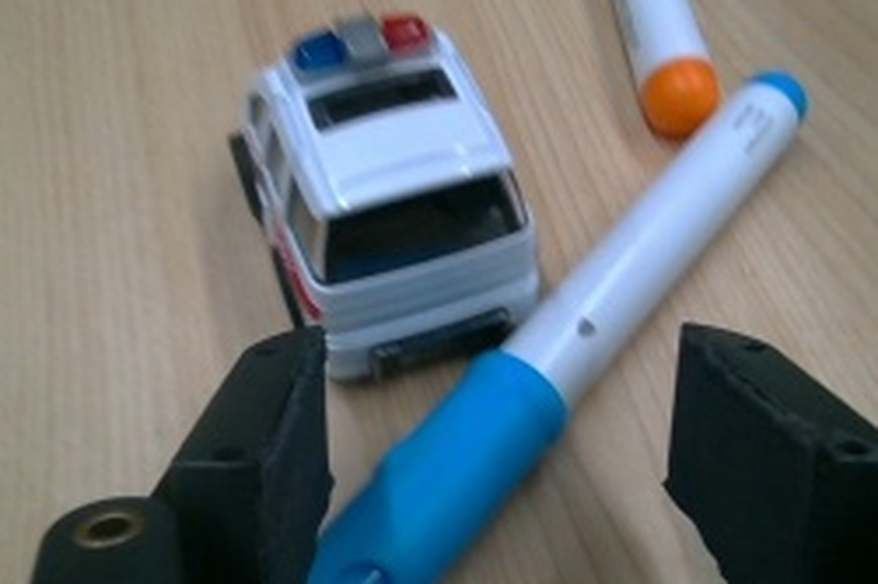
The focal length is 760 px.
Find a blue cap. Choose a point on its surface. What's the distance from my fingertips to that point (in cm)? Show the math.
Where the fingertips would meet: at (496, 373), depth ~ 11.2 cm
Blue cap: at (442, 491), depth ~ 10.3 cm
Forward = object depth - fingertip depth = 10.3 - 11.2 = -0.9 cm
Right of the fingertips ~ -0.8 cm
Down from the fingertips ~ 1.5 cm
Straight-line distance = sqrt(forward**2 + right**2 + down**2) = sqrt((-0.9)**2 + (-0.8)**2 + 1.5**2) = 1.9 cm
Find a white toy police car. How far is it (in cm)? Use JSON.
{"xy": [386, 194], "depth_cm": 10.1}
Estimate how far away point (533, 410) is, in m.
0.11
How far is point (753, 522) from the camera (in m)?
0.08
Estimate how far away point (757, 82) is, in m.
0.15
